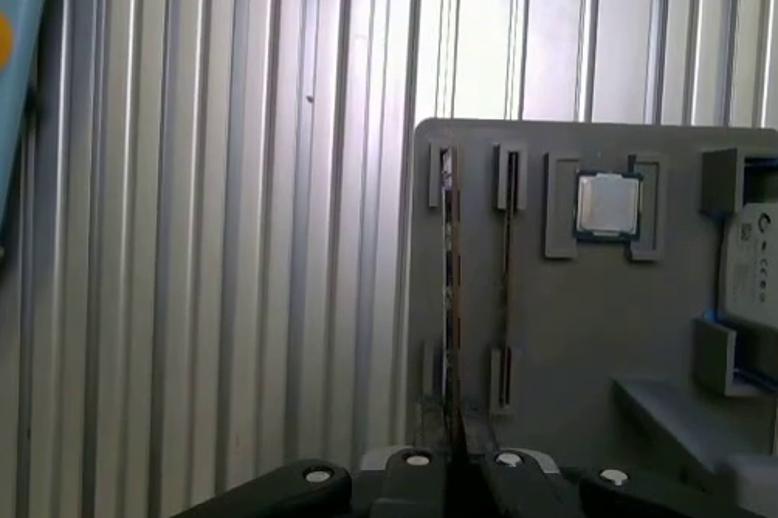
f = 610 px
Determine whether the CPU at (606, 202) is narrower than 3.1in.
Yes.
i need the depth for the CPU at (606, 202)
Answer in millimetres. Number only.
327
